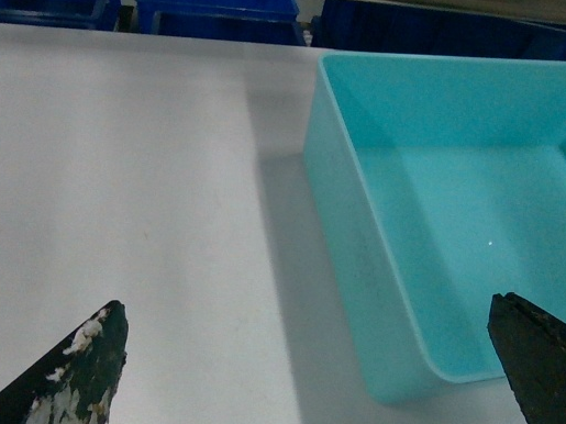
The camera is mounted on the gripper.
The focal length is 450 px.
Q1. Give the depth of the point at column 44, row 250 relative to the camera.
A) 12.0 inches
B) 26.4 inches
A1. A

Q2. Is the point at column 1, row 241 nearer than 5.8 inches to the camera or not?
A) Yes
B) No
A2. B

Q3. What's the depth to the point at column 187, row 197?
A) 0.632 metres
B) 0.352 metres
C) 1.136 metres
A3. B

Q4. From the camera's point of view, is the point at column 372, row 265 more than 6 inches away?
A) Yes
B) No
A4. A

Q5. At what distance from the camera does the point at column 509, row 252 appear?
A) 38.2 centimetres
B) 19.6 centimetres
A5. A

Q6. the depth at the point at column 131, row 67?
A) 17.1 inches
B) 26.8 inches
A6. A

